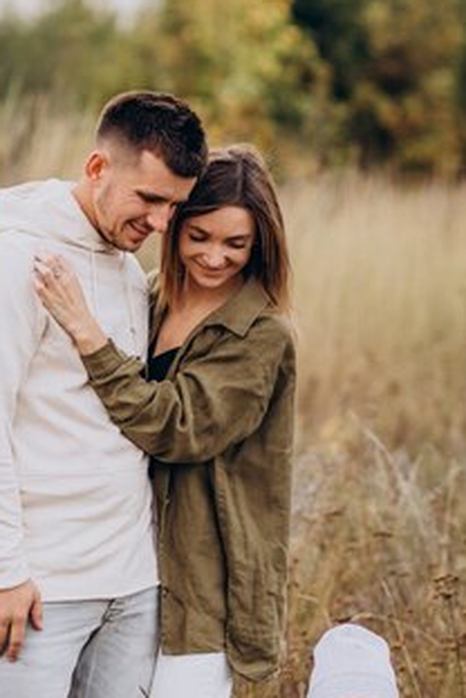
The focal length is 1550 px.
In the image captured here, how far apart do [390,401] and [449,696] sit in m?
3.32

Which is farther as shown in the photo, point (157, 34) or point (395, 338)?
point (157, 34)

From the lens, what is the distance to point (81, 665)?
3.48 metres

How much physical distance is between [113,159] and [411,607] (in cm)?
213

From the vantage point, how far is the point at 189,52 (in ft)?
86.6

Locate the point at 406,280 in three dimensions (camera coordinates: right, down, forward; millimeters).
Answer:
(1164, -454, 10533)

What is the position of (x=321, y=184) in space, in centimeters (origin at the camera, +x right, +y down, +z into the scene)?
(73, -135, 1302)

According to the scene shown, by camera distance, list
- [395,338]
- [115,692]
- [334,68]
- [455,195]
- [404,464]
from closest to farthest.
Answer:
[115,692], [404,464], [395,338], [455,195], [334,68]

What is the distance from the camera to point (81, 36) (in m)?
34.0

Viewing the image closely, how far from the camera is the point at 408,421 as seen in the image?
7.69m

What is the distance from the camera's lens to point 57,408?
3.31 meters

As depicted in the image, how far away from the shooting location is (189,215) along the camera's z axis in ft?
11.4

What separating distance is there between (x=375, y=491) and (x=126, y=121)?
2662 mm

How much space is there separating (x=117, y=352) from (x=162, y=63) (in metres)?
23.9

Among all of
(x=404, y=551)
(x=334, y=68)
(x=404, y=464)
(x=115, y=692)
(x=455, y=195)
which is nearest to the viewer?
(x=115, y=692)

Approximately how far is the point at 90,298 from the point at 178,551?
61 cm

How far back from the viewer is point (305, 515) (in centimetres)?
543

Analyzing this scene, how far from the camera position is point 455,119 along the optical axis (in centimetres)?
2458

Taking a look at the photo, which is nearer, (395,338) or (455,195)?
(395,338)

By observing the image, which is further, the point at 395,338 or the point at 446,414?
the point at 395,338

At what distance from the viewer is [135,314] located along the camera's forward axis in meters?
3.51

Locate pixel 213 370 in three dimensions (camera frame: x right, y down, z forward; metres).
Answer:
(-0.04, 0.05, 3.43)

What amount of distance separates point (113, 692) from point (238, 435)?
0.65 m
